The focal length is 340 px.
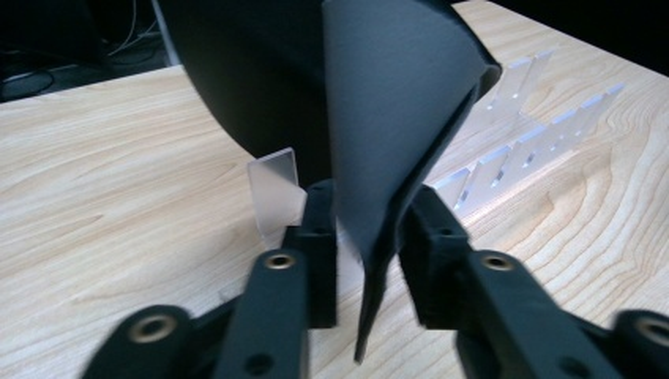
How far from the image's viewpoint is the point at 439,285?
0.263 feet

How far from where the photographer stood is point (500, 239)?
27.9 cm

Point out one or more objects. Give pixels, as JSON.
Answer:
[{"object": "dark sheet", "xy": [395, 119]}]
